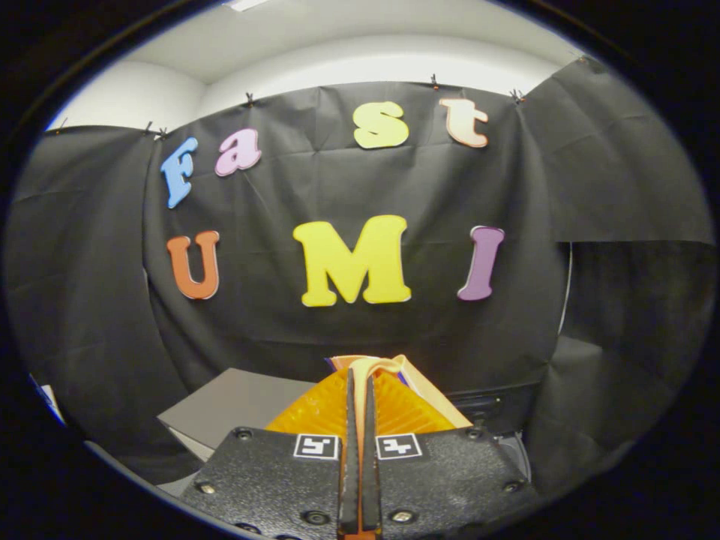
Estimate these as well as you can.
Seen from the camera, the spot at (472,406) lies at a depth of 83.4 centimetres.
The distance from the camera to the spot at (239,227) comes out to 81.6 centimetres.
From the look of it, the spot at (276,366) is 86.5 centimetres from the camera.
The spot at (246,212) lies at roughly 80.7 centimetres from the camera.
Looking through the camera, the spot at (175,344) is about 88.9 centimetres away.
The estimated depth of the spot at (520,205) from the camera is 72.1 centimetres.
